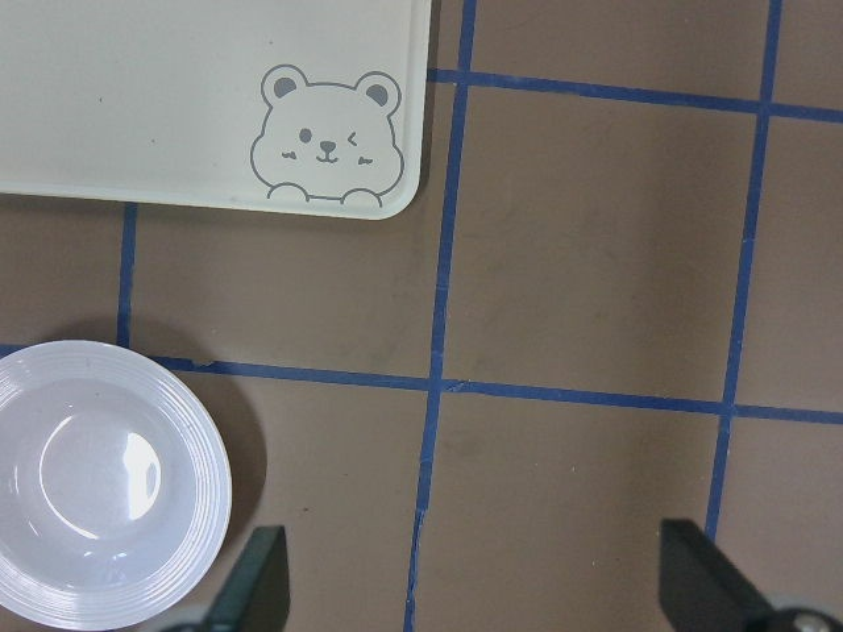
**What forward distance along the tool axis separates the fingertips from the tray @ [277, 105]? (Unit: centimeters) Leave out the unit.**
32.5

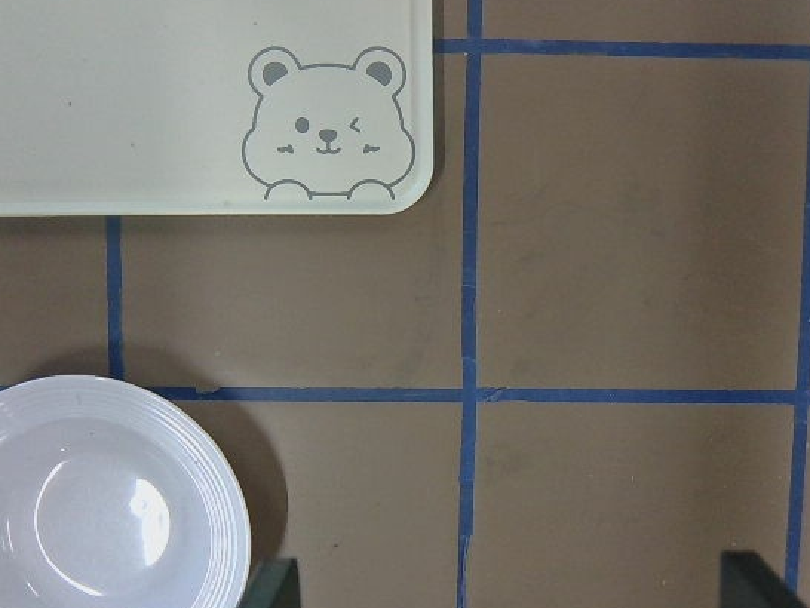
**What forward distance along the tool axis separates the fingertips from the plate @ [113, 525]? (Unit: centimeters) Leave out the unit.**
30.8

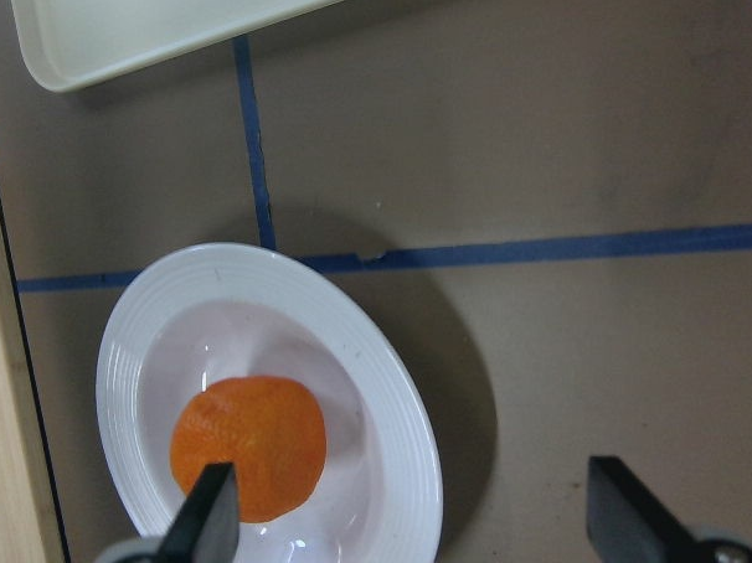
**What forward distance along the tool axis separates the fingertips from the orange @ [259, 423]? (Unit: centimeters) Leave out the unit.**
10.9

